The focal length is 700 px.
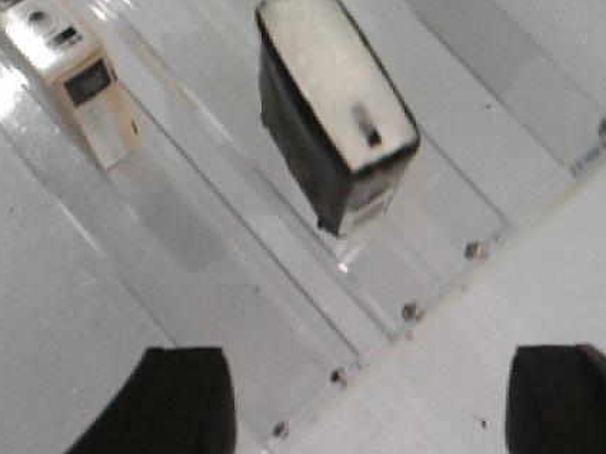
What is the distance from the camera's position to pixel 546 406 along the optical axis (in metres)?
0.096

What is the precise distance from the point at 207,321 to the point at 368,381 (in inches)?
2.99

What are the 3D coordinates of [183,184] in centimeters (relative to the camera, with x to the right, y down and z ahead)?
(-5.5, -2.0, 33.3)

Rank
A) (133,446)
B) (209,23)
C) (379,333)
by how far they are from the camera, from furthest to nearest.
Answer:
(209,23) → (379,333) → (133,446)

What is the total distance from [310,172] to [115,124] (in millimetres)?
120

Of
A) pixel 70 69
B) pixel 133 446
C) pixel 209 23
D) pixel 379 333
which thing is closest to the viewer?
pixel 133 446

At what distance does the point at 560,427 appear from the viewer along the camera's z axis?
0.300ft

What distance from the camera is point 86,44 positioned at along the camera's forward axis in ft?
0.828

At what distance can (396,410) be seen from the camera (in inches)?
12.25

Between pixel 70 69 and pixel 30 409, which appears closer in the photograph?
pixel 70 69

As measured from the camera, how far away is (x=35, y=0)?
25.5 cm

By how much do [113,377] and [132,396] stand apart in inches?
8.62

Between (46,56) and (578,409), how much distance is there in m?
0.217

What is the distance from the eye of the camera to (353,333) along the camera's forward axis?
0.319 metres

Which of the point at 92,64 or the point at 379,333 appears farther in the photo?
the point at 379,333

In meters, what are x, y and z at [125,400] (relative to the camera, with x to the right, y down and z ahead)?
(-0.024, 0.024, 0.100)

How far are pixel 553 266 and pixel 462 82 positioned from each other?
0.105 metres

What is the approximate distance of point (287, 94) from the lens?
7.61 inches

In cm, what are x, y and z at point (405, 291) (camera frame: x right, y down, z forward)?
(4.8, 3.0, 32.5)

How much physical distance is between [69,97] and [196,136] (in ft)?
0.286

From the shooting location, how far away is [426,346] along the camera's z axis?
1.050ft

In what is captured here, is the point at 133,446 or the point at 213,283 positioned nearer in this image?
the point at 133,446

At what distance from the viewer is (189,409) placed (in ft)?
0.319
